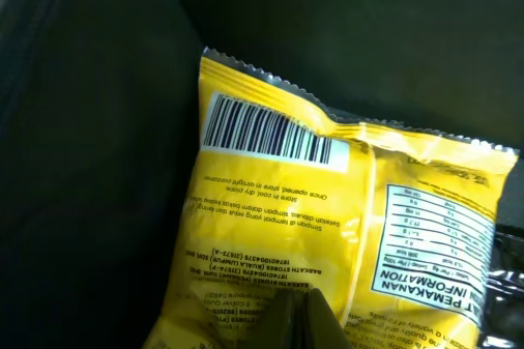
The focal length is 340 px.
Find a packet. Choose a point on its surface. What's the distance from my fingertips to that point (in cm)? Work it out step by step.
Where the fingertips would meet: at (293, 305), depth: about 9.5 cm
Packet: at (341, 206), depth: about 8.8 cm
Ahead = object depth - fingertip depth = 8.8 - 9.5 = -0.7 cm
Right of the fingertips: about 1.2 cm
Down from the fingertips: about -2.9 cm
Total distance = sqrt(ahead^2 + right^2 + down^2) = sqrt((-0.7)^2 + 1.2^2 + (-2.9)^2) = 3.2 cm
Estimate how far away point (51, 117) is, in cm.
6.1
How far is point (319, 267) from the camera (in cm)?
8.5
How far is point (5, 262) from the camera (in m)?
0.06
